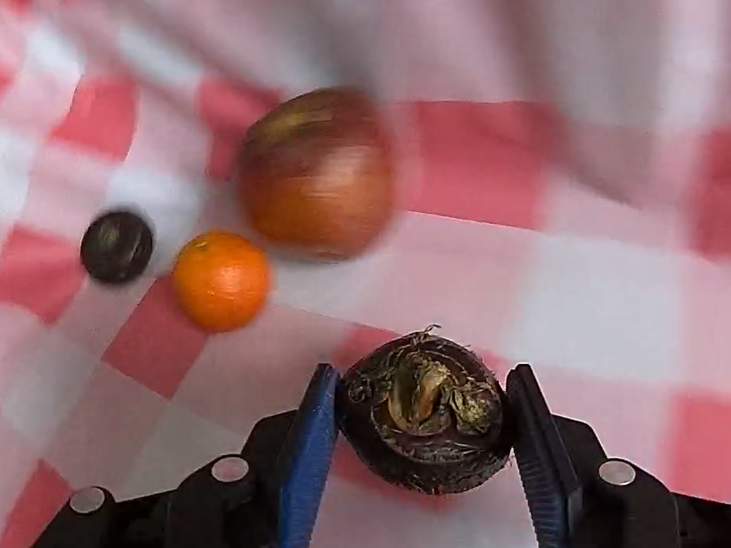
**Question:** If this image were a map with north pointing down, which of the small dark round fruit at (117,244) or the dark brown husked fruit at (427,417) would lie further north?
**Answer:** the dark brown husked fruit

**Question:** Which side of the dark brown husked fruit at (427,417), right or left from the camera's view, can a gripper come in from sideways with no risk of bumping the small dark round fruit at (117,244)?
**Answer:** right

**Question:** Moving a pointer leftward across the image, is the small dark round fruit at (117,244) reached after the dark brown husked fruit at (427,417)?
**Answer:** yes

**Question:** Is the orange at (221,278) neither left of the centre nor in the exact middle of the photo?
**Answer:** no

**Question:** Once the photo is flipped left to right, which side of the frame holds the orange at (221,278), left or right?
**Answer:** right

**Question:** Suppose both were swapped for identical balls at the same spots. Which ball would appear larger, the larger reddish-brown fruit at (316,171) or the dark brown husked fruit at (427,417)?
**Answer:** the dark brown husked fruit

